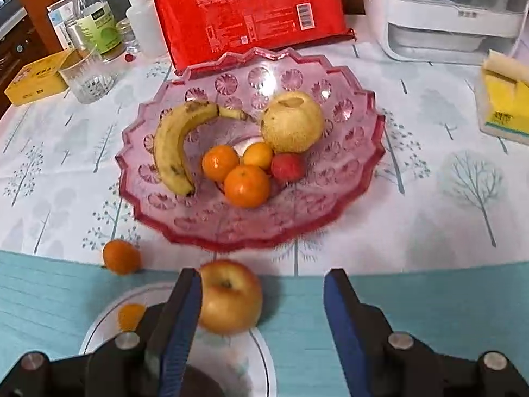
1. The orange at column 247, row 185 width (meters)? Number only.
0.046
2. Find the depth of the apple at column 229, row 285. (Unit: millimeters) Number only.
257
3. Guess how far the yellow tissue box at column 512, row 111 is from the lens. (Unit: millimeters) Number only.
316
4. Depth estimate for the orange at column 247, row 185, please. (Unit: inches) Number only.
12.7
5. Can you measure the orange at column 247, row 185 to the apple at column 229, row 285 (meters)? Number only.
0.106
